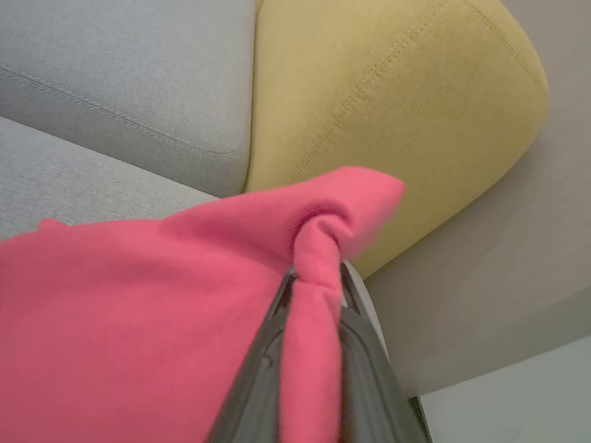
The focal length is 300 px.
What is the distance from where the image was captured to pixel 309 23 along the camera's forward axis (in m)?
0.515

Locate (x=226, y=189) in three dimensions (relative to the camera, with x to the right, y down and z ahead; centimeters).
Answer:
(-10.7, -5.0, 49.0)

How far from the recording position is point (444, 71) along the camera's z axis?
331 millimetres

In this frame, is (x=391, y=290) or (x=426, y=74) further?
(x=391, y=290)

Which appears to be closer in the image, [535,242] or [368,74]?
[368,74]

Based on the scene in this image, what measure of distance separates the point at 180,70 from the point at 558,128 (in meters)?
0.575

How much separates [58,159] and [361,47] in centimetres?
32.8

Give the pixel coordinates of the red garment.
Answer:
(133, 296)

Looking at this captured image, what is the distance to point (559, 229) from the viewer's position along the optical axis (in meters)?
0.374

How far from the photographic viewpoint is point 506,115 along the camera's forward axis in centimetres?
36.8

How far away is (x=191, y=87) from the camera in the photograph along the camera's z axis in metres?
0.507

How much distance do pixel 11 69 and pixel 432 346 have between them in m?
0.661

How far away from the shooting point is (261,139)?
0.518 metres

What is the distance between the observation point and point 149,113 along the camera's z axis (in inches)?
16.63

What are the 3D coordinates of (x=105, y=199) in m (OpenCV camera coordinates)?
(-0.167, -0.019, 0.278)

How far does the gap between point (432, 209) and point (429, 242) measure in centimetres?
8.9

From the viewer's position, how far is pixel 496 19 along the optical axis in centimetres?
33.1

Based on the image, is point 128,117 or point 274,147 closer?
point 128,117
